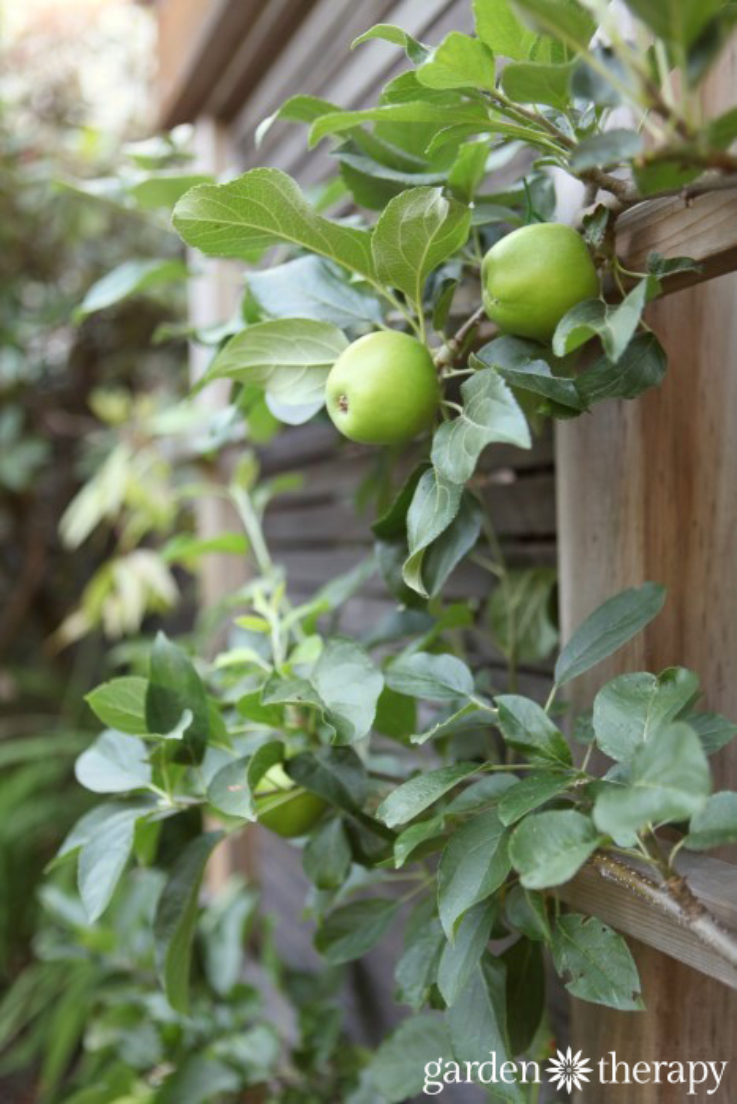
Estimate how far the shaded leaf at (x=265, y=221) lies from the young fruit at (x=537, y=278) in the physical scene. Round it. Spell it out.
Thirteen centimetres.

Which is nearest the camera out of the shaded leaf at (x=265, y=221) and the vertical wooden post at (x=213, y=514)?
The shaded leaf.

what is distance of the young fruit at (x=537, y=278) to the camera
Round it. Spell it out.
Fifty-seven centimetres.

